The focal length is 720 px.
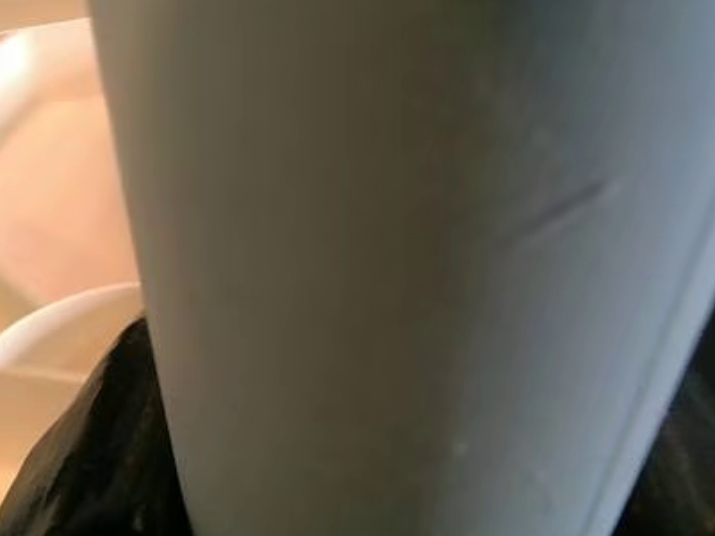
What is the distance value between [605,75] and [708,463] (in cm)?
3.5

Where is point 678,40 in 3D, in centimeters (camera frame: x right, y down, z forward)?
(2.0, -1.4, 4.5)

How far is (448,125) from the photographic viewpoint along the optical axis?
45mm

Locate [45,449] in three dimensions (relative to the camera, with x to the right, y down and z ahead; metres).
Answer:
(-0.028, 0.016, 0.064)

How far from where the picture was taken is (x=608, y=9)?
0.04 metres

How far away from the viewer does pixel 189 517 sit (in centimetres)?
6.3

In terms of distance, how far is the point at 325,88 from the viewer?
0.147 feet

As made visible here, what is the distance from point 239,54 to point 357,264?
1.7 cm

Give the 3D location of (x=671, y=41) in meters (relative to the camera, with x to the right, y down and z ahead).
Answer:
(0.019, -0.014, 0.045)

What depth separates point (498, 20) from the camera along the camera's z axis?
4.2 centimetres

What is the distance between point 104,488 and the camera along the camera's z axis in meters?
0.06

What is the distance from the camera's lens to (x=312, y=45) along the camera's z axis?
4.4 cm

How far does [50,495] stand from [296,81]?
0.04 m

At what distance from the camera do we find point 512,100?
0.04 meters

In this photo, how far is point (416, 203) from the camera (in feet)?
0.16

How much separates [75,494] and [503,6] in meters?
0.05
